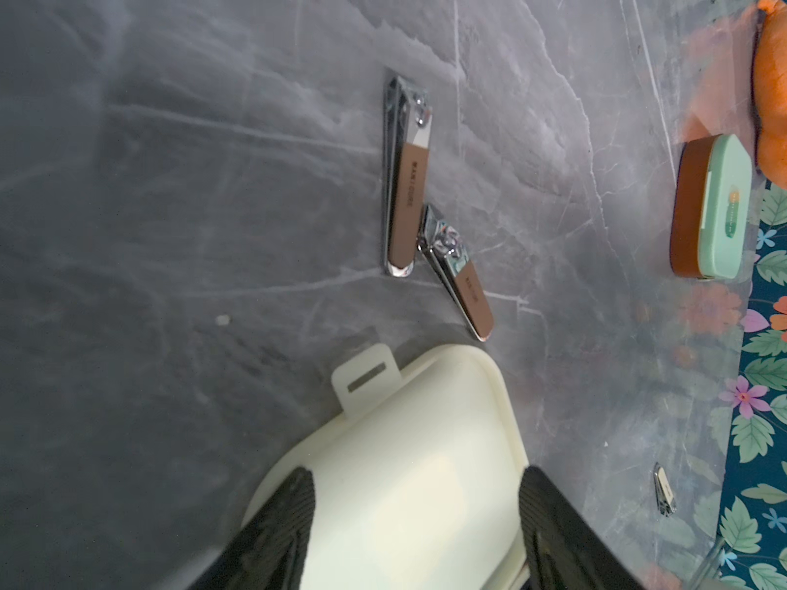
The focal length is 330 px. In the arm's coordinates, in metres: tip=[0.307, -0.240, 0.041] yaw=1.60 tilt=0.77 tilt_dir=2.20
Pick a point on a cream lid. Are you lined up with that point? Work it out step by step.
Cream lid: at (427, 408)
Spot straight below the gripper: (377, 447)
Offset right in the picture ≈ 0.021 m
Offset up in the picture ≈ 0.008 m
Picture right, in the arm's axes = (cos(yaw), sin(yaw)) = (cos(1.60), sin(1.60)) = (-0.029, 1.000)
Picture up, in the arm's axes = (-sin(yaw), cos(yaw)) = (-1.000, -0.029)
Move = offset right × picture right + offset up × picture up = 0.021 × (-0.029, 1.000) + 0.008 × (-1.000, -0.029) = (-0.009, 0.021) m
Goal = tip + move = (0.307, -0.240) + (-0.009, 0.021) = (0.298, -0.219) m
Distance to move = √((-0.009)² + 0.021²) = 0.023 m
Lined up (within 0.02 m)? 0.023 ≥ 0.02, so no
